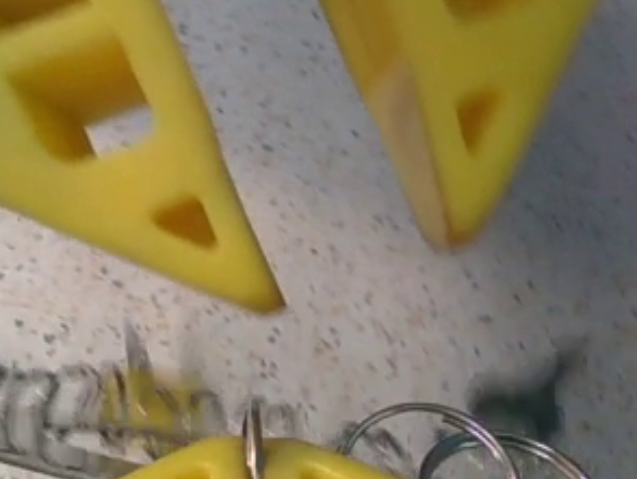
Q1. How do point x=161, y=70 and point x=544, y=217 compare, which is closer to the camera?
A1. point x=161, y=70

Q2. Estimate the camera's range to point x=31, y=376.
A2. 29.0cm

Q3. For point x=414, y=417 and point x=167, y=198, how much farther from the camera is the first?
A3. 21.6cm

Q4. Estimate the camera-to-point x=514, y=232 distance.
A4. 32.3cm

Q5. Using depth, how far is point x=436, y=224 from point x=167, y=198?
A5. 2.9cm

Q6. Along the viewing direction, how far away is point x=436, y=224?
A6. 9.0cm

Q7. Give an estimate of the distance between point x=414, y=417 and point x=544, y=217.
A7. 9.1cm

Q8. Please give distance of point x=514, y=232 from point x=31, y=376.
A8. 18.1cm

